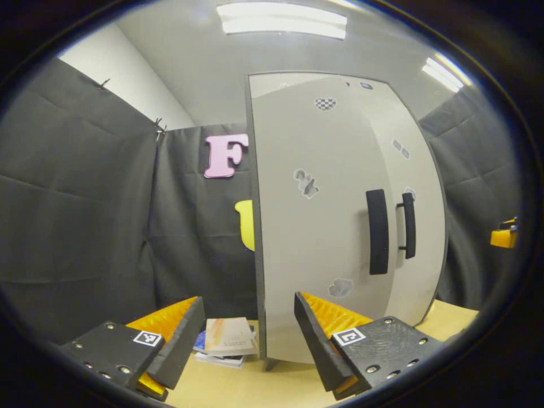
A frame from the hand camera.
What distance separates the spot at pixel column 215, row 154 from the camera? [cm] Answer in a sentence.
From the viewpoint of this photo, the spot at pixel column 215, row 154 is 114.0 centimeters away.

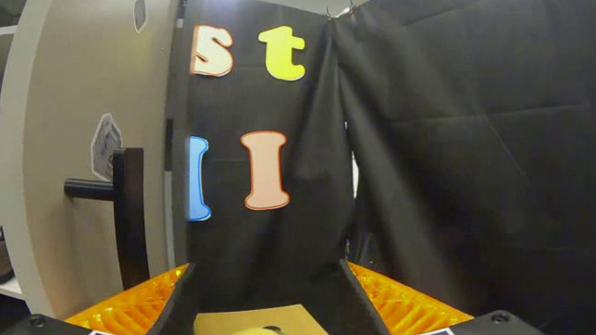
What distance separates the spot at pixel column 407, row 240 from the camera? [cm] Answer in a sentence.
From the viewpoint of this photo, the spot at pixel column 407, row 240 is 84.1 centimeters away.

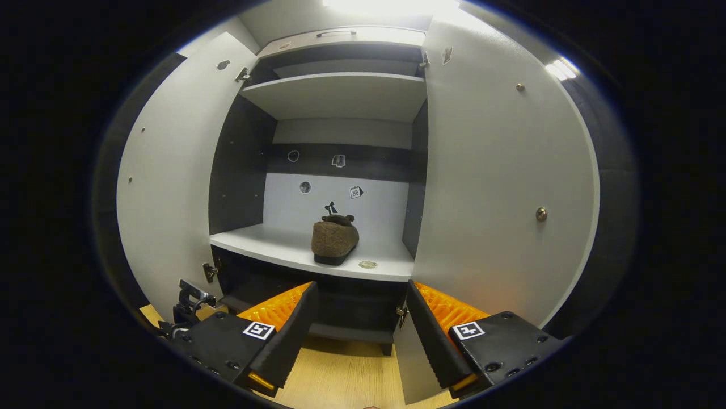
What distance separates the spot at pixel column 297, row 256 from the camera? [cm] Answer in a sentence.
From the viewpoint of this photo, the spot at pixel column 297, row 256 is 32.6 centimeters away.

